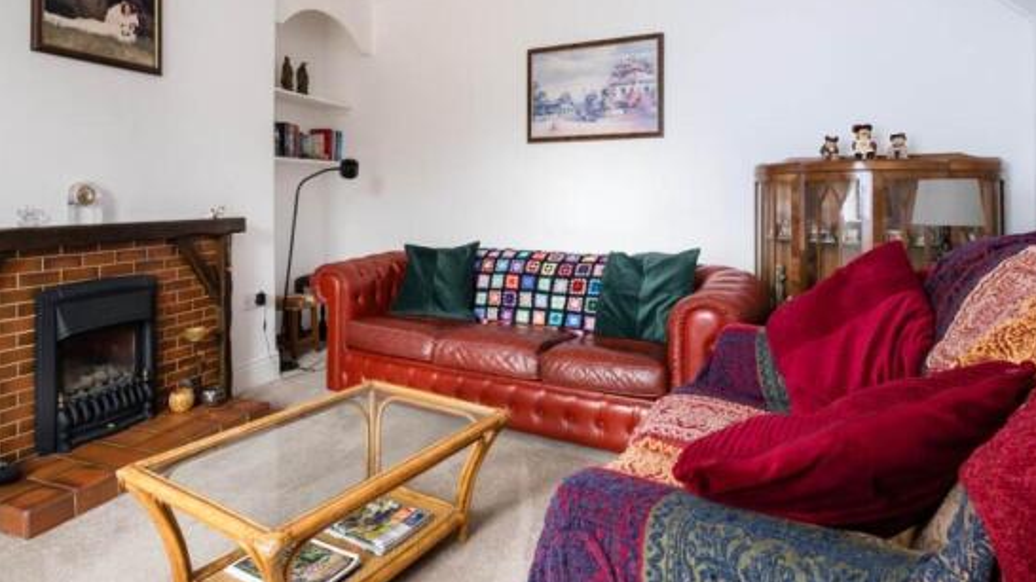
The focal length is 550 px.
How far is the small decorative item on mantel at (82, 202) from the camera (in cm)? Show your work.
Edges: (85, 181), (85, 224)
True span ≈ 17.3 cm
Span in the image = 224 - 181 = 43 px
Depth = focal length · true span / span in the image = 550 · 17.3 / 43 = 221.3 cm
